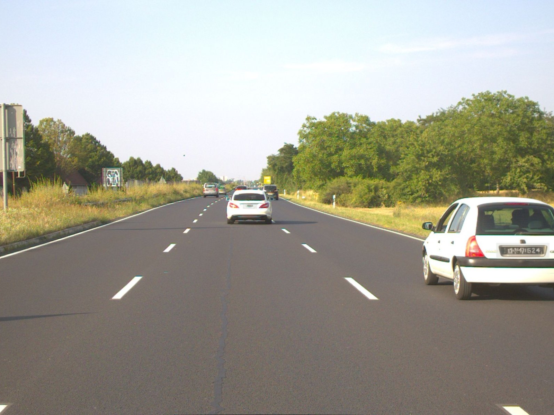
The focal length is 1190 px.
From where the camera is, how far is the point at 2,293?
16.5 metres

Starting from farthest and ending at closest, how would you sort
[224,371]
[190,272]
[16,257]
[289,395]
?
[16,257] → [190,272] → [224,371] → [289,395]

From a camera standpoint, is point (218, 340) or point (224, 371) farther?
point (218, 340)

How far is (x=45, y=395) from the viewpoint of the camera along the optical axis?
8.70m

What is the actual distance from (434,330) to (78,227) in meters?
27.6

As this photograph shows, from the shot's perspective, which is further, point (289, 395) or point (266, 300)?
point (266, 300)

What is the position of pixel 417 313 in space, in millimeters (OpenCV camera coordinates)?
(1732, 1306, 14714)

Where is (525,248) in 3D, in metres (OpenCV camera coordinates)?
(3.13, 0.51, 15.05)

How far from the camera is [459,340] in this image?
39.8ft

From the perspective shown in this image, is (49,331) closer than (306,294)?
Yes

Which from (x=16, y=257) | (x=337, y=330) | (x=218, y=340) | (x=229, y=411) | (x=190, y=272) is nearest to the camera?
(x=229, y=411)

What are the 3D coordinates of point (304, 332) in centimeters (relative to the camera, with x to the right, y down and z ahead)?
(29, 132, 1261)

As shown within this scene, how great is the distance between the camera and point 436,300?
16.3 meters

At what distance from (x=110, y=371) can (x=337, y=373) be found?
6.25 ft

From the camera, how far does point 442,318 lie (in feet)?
47.7

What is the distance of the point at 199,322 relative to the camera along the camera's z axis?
13615 mm

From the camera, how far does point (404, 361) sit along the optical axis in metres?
10.6

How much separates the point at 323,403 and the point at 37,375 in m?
2.61

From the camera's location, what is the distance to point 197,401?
850 cm

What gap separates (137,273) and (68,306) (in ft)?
19.1

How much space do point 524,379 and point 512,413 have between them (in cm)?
153

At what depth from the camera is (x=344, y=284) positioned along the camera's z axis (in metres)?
19.0

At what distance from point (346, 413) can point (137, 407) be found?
1474mm
